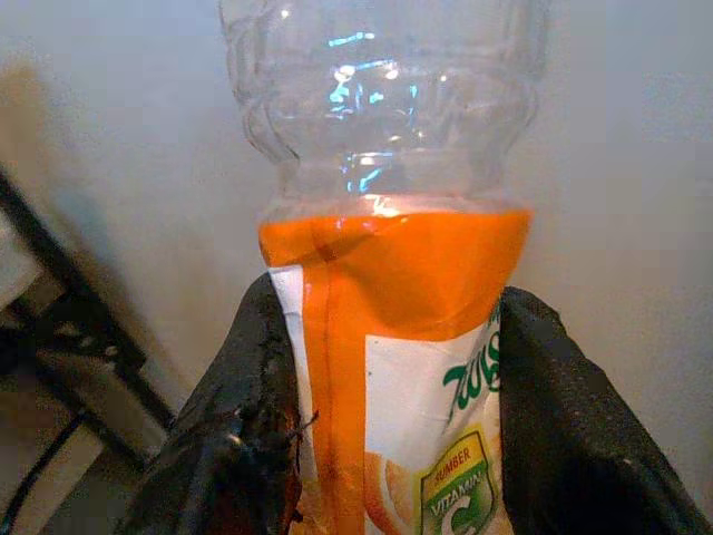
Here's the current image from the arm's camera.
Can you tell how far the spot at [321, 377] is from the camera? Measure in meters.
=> 0.066 meters
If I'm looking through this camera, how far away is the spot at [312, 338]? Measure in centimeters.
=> 6.5 centimeters
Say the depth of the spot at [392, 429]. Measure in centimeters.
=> 6.5 centimeters
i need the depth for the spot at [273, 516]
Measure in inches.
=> 2.6 inches
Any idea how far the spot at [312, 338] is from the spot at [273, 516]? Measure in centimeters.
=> 2.6 centimeters
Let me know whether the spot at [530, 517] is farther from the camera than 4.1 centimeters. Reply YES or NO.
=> YES
